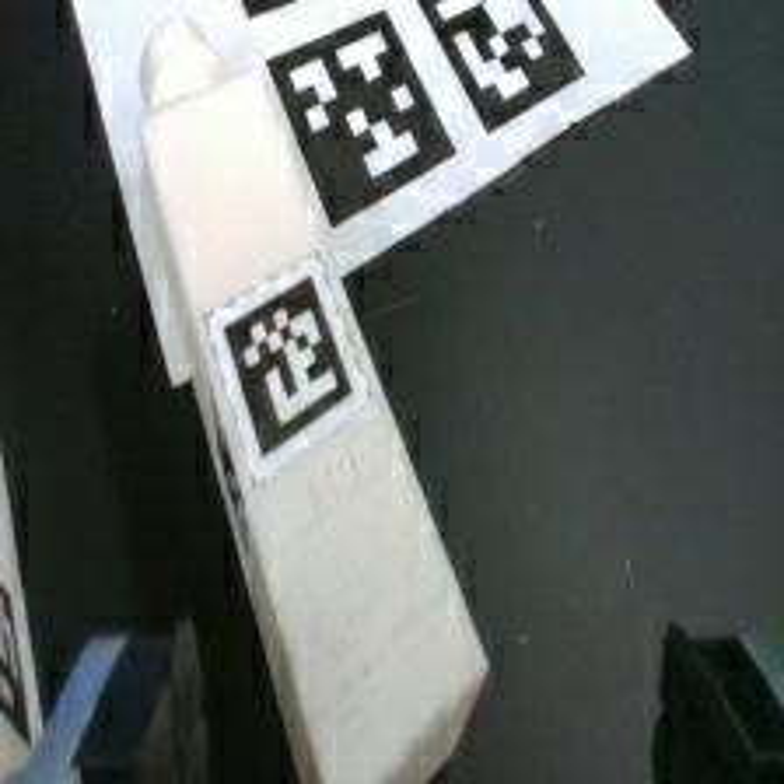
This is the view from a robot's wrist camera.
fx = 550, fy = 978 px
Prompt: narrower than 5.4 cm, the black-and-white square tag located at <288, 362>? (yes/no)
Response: yes

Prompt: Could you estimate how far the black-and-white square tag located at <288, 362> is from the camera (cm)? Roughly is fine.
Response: 11 cm

